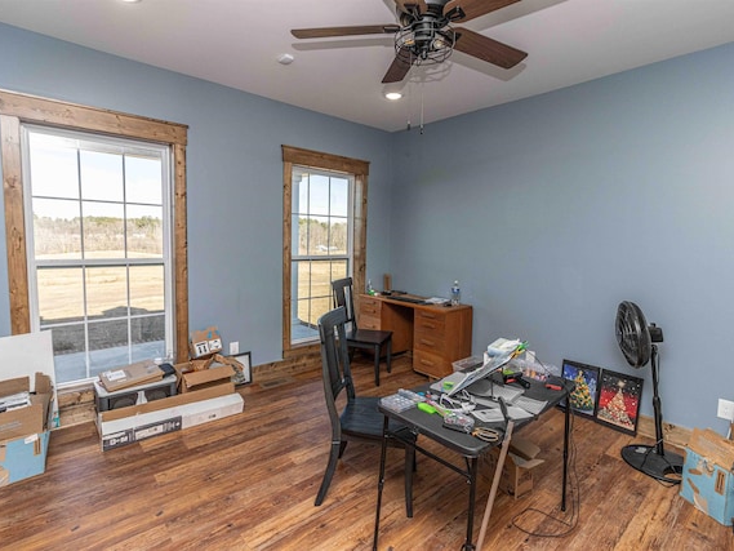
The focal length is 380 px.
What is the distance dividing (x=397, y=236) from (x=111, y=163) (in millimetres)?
3120

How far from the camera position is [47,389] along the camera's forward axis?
2650mm

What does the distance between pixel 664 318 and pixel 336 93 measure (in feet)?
10.8

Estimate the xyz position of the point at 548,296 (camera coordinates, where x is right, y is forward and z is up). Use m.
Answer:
(1.66, 3.51, -0.19)

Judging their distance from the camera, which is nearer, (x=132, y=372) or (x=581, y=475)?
(x=581, y=475)

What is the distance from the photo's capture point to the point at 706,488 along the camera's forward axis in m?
2.11

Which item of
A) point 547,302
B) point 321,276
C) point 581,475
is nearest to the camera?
point 581,475

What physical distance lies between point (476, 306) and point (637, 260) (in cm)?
150

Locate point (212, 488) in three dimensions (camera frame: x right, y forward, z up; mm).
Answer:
(-908, 2238, -1247)

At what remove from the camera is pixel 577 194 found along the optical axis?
10.8 ft

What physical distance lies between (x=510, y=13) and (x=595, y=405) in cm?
294

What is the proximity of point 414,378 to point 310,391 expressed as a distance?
1.11 metres

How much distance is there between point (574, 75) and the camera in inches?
120

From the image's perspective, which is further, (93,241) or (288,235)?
(288,235)

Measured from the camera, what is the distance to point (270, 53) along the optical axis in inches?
111

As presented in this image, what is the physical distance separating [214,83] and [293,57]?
0.98 m

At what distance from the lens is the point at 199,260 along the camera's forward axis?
3.42 m

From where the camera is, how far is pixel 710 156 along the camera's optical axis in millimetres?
2638

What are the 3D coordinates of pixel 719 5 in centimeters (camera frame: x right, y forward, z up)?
(194, 213, 149)

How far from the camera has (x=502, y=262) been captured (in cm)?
383

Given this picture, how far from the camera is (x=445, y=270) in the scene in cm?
437

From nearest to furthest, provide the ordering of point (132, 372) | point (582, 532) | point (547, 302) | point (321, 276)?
1. point (582, 532)
2. point (132, 372)
3. point (547, 302)
4. point (321, 276)
